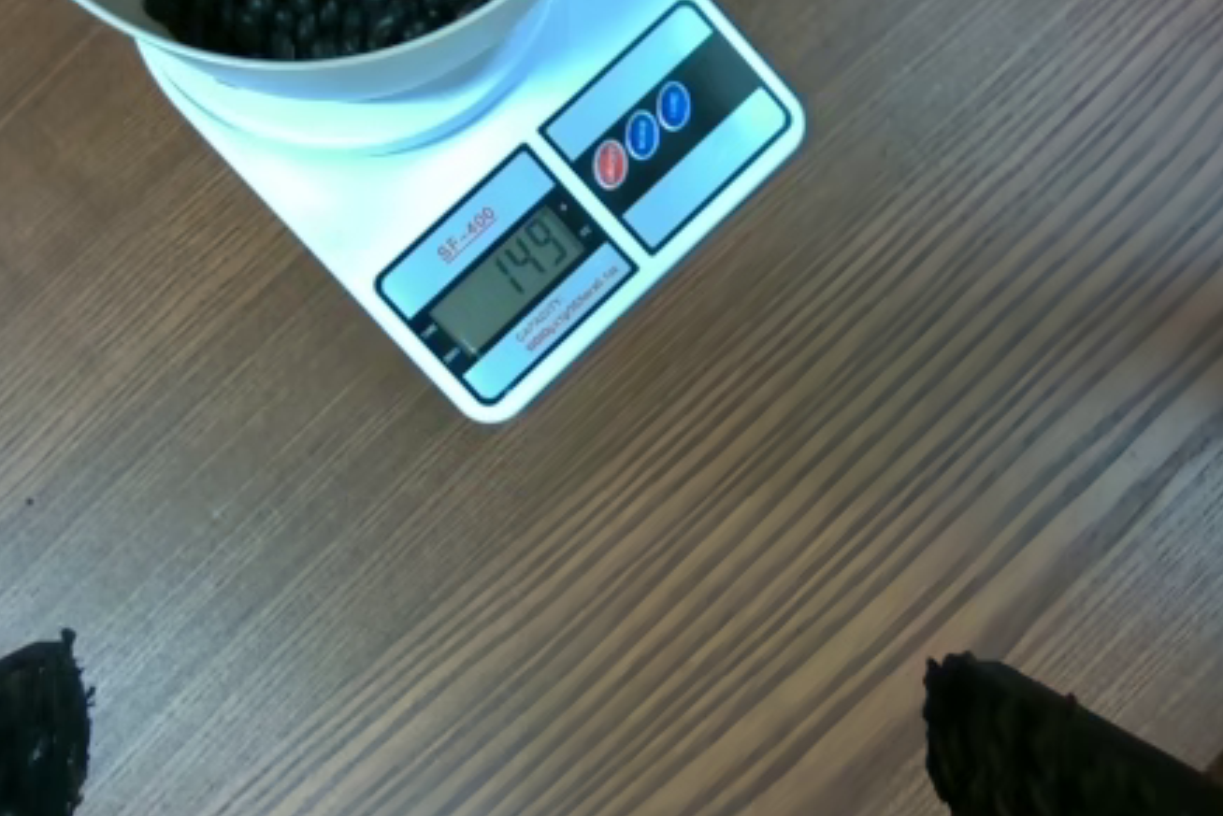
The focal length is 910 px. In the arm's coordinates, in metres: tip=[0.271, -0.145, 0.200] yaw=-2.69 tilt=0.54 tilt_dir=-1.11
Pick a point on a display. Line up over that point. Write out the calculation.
Display: pixel (537, 256)
Going straight down, the gripper lands at: (532, 530)
Offset right in the image ~ 0.001 m
Offset up in the image ~ 0.089 m
Image right, in the arm's axes = (cos(yaw), sin(yaw)) = (cos(-2.69), sin(-2.69)) = (-0.900, -0.436)
Image up, in the arm's axes = (-sin(yaw), cos(yaw)) = (0.436, -0.900)
Move = offset right * image right + offset up * image up = 0.001 * (-0.900, -0.436) + 0.089 * (0.436, -0.900) = (0.038, -0.081) m
Target = tip + move = (0.271, -0.145) + (0.038, -0.081) = (0.309, -0.226) m
Distance to move = sqrt(0.038**2 + (-0.081)**2) = 0.089 m
Already lined up (within 0.02 m)? 0.089 >= 0.02, so no
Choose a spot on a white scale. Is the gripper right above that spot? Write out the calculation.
White scale: pixel (500, 200)
Going straight down, the gripper lands at: (532, 530)
Offset right in the image ~ -0.012 m
Offset up in the image ~ 0.107 m
Image right, in the arm's axes = (cos(yaw), sin(yaw)) = (cos(-2.69), sin(-2.69)) = (-0.900, -0.436)
Image up, in the arm's axes = (-sin(yaw), cos(yaw)) = (0.436, -0.900)
Move = offset right * image right + offset up * image up = -0.012 * (-0.900, -0.436) + 0.107 * (0.436, -0.900) = (0.057, -0.091) m
Target = tip + move = (0.271, -0.145) + (0.057, -0.091) = (0.328, -0.236) m
Distance to move = sqrt(0.057**2 + (-0.091)**2) = 0.107 m
Lined up (within 0.02 m)? 0.107 >= 0.02, so no
